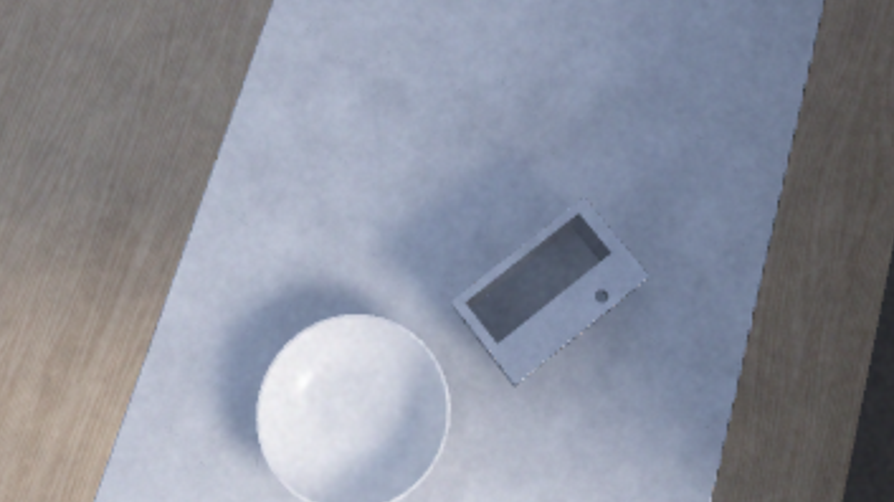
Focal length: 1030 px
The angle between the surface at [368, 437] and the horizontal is 0 degrees.
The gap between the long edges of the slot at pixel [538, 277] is 2 inches.
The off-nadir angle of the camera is 9 degrees.
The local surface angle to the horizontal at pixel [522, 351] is 0 degrees.
